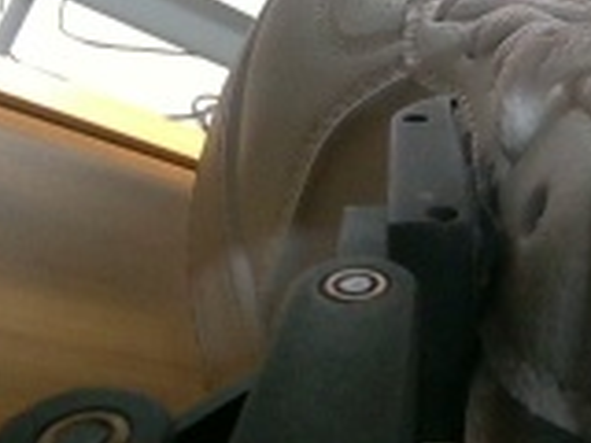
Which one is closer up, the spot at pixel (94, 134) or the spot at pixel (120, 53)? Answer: The spot at pixel (94, 134).
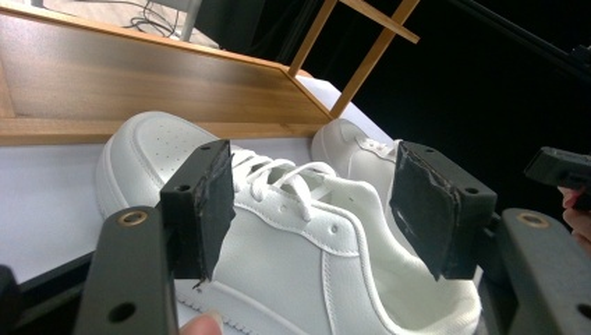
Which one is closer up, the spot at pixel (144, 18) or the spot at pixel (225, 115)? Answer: The spot at pixel (225, 115).
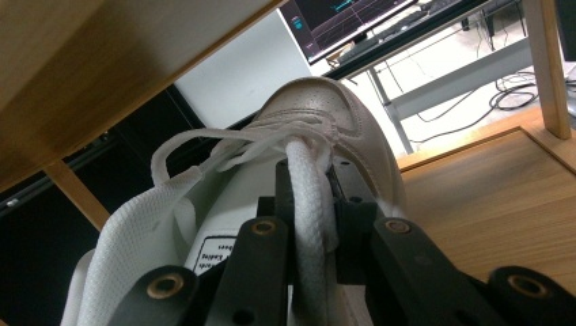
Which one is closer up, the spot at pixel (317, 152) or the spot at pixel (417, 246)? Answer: The spot at pixel (417, 246).
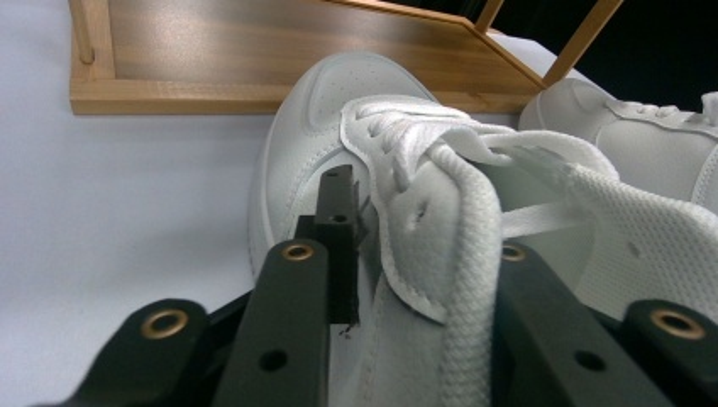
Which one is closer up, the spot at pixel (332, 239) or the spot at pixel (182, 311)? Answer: The spot at pixel (182, 311).
